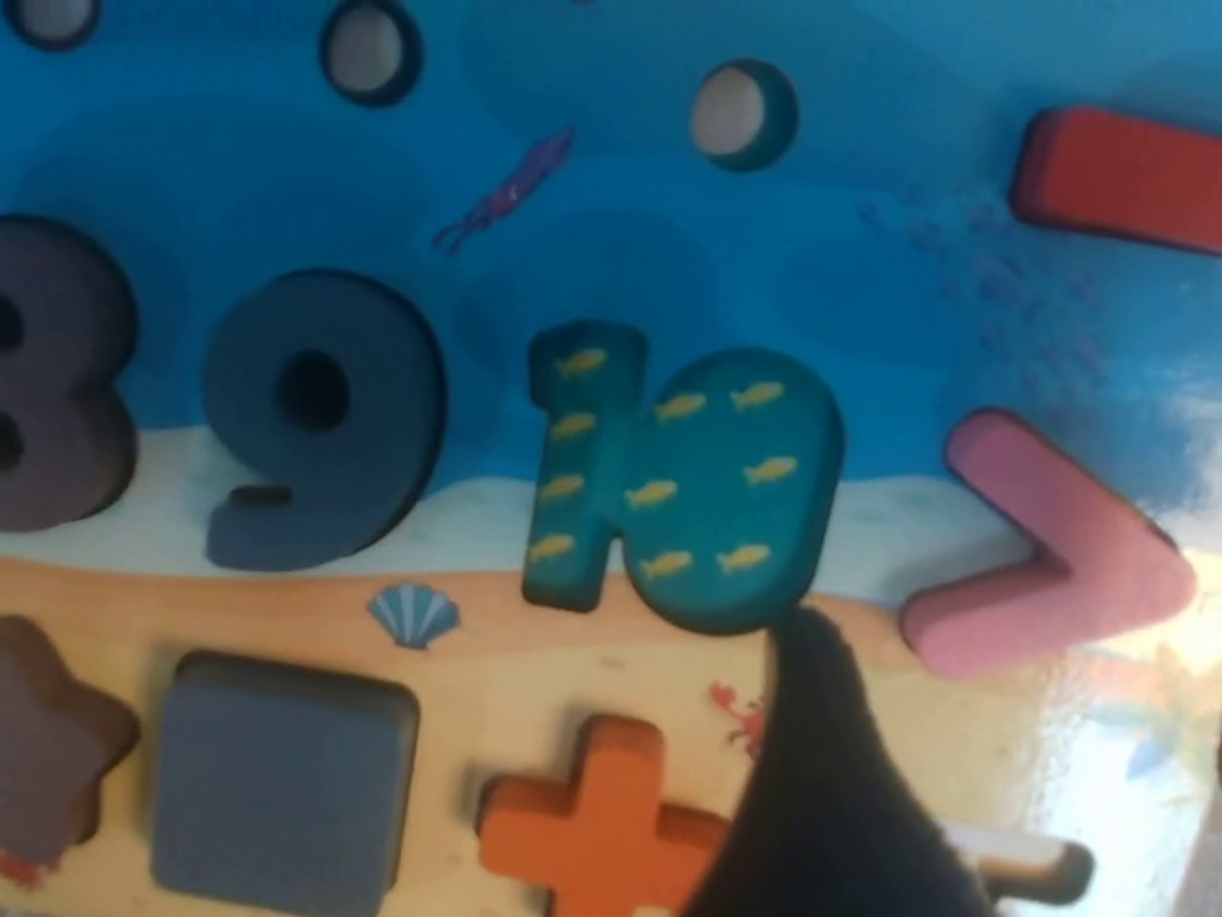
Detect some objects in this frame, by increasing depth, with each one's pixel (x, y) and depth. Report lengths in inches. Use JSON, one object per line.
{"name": "red rectangular block", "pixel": [1081, 169], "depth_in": 5.3}
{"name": "blue wooden number nine", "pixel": [329, 386], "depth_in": 5.9}
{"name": "blue wooden number nine", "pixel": [718, 497], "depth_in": 6.0}
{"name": "wooden puzzle board", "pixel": [1028, 749], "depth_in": 6.2}
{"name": "orange plus sign", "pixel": [606, 845], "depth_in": 6.3}
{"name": "blue square block", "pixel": [281, 788], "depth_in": 6.4}
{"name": "brown star block", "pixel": [60, 736], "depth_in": 6.4}

